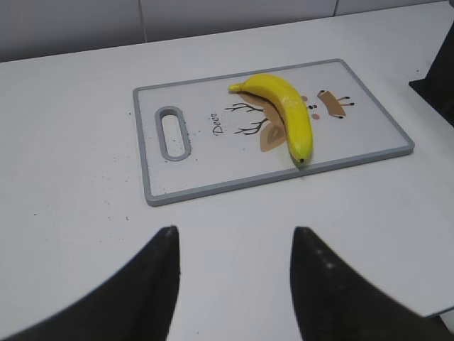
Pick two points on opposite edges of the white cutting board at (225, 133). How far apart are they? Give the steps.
True size ≈ 35.1 cm
Edge pixels: (140, 148), (382, 107)
Size in the image = √((382 - 140)² + (148 - 107)²) = 245 px
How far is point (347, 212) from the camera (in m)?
0.403
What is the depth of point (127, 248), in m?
0.369
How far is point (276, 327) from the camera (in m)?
0.321
